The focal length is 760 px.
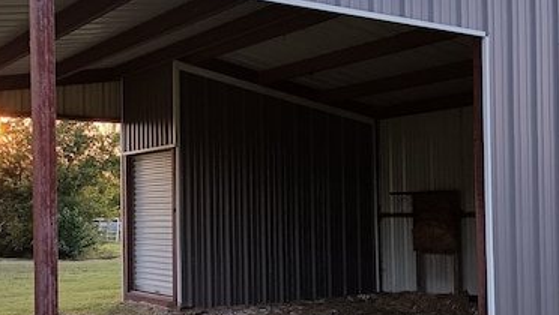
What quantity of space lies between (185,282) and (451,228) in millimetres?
3681

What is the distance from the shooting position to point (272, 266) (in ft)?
34.1

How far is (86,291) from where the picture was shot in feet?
39.6

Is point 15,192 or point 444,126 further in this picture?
point 15,192

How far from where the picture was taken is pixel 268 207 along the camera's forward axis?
10497 millimetres

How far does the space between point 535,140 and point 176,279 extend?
5287 millimetres

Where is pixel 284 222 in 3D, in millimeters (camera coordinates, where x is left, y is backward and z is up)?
(-76, -10658, -922)

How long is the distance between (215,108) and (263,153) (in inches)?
38.4

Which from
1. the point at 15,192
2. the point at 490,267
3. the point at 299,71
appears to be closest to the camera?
the point at 490,267

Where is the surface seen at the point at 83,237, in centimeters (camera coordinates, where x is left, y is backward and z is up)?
(532, -2072, -219)

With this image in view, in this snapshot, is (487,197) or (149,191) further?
(149,191)

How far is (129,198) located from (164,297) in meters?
1.74

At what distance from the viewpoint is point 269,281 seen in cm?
1033

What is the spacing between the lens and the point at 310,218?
36.0 ft

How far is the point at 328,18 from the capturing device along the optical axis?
289 inches

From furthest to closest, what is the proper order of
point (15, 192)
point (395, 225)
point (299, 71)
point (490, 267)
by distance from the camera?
1. point (15, 192)
2. point (395, 225)
3. point (299, 71)
4. point (490, 267)

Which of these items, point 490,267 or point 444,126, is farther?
point 444,126

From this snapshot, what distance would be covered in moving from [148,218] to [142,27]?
141 inches

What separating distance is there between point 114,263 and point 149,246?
27.6 feet

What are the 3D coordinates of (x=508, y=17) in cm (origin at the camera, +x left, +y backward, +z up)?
(-173, -573, 106)

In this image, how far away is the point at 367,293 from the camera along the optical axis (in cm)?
1146

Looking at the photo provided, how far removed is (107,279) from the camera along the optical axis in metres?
14.1

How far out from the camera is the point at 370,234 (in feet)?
38.4
